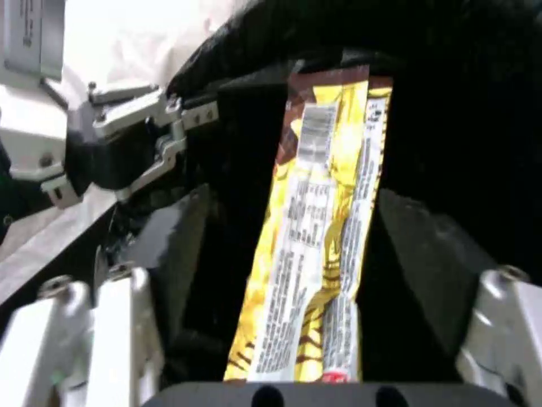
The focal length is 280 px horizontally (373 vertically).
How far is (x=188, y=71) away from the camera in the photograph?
0.702 ft

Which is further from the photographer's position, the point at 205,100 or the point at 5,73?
the point at 205,100

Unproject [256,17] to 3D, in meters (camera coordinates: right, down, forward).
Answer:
(-0.011, -0.104, 0.203)

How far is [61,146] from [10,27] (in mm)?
49

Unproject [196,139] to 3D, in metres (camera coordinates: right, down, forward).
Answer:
(-0.062, -0.040, 0.225)

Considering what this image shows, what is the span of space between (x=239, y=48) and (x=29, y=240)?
1.479 ft

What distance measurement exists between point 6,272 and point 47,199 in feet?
1.27

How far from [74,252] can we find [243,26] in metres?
0.47

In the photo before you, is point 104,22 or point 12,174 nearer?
point 12,174

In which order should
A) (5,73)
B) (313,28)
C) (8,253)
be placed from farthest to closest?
(8,253) > (313,28) > (5,73)

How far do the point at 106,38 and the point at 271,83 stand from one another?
0.41m

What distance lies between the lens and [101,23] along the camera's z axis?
0.47m

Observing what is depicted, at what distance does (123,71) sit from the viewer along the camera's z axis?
0.48 meters

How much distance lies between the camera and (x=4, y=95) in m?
0.15

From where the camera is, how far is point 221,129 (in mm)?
232

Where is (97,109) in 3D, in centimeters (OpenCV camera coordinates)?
(-12.0, -4.9, 18.9)

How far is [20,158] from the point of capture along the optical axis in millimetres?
157

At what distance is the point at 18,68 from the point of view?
0.15m

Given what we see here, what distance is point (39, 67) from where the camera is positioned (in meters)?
0.16

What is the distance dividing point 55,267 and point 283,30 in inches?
19.66

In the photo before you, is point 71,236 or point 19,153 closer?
point 19,153

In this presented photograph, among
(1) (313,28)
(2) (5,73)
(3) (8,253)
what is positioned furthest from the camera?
(3) (8,253)

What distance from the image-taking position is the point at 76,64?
0.45m
